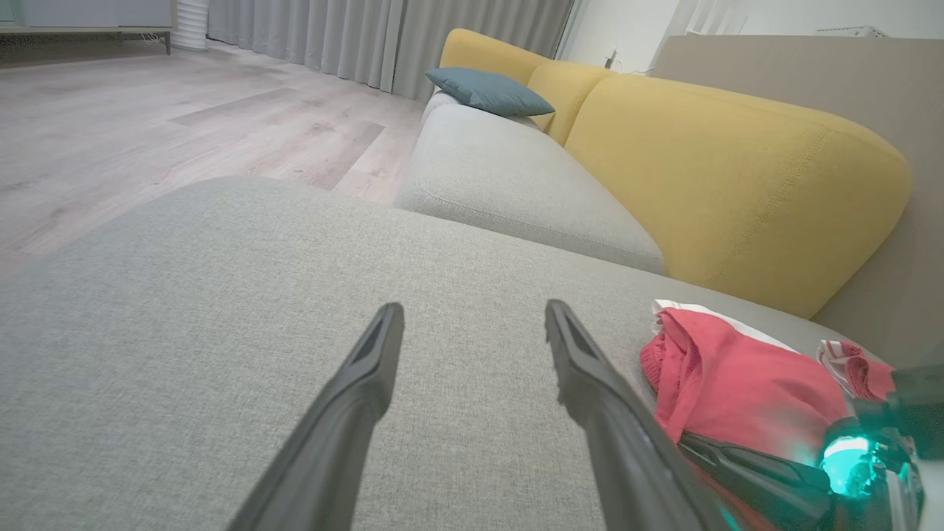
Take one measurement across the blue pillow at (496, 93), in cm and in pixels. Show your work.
Actual size: about 65.8 cm
Opposite edges: (427, 72), (554, 112)
Size in the image = sqrt((554 - 427)^2 + (112 - 72)^2) = 133 px
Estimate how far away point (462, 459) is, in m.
0.20
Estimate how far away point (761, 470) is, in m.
0.20
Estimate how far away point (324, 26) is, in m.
3.15
